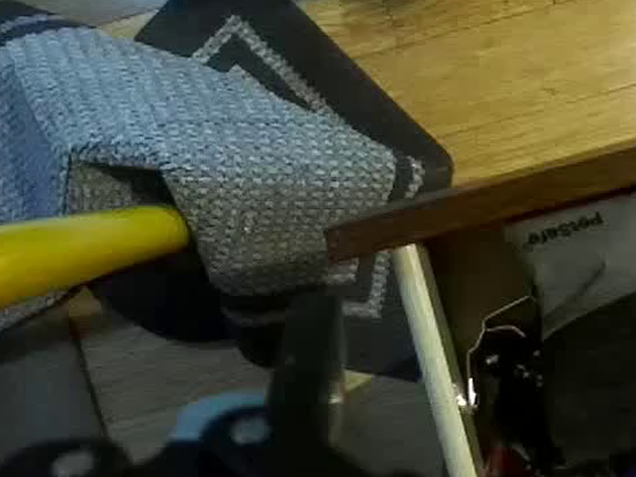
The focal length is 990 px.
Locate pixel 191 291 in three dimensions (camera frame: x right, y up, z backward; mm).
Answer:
(-176, -74, -1423)

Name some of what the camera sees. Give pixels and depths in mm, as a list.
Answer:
- draped grey mat [157,118]: 1215 mm

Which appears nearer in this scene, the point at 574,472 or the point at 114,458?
the point at 114,458

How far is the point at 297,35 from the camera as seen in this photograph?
4.612 ft

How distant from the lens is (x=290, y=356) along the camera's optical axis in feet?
0.462

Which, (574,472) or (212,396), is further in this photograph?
(212,396)

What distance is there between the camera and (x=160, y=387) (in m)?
1.461

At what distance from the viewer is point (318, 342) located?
0.472 feet

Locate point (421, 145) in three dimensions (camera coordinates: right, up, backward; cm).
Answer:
(14.8, 13.2, -139.0)

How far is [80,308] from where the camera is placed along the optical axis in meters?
1.465

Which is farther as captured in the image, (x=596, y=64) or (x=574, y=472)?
(x=596, y=64)

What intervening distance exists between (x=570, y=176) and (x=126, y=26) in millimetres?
1103

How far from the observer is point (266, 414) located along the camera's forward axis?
0.124 m

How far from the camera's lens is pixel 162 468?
4.78 inches

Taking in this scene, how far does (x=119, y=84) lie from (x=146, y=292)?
12.66 inches

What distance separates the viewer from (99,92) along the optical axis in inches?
48.98

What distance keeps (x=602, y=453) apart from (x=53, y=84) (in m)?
0.913

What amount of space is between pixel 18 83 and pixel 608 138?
31.06 inches
